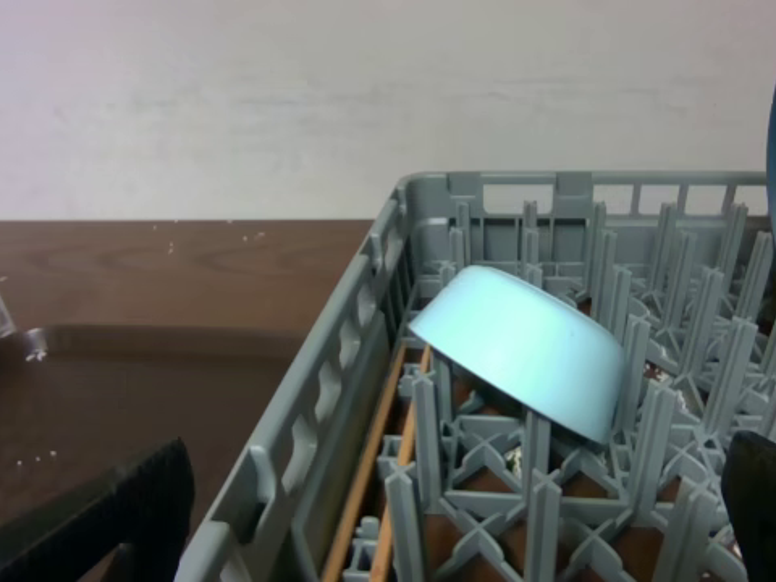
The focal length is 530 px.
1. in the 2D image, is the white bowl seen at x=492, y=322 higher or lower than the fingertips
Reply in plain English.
The white bowl seen at x=492, y=322 is higher in the 2D image.
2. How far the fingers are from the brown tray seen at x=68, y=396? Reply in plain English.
My estimate: 38.9 cm.
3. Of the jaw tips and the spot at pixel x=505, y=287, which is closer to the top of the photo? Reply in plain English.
The spot at pixel x=505, y=287 is nearer the top of the photo than the jaw tips.
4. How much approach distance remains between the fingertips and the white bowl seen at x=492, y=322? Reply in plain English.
13.6 cm or so.
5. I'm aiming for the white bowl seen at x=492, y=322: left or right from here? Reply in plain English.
The white bowl seen at x=492, y=322? right.
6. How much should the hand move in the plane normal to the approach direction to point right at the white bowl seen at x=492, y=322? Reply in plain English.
The gripper should go 1.5 cm right and 4.1 cm down.
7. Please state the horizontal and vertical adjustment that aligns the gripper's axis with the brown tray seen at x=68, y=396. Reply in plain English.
To line the gripper up with the brown tray seen at x=68, y=396 in its own frame, it should move 27.6 cm left and 15.2 cm down.
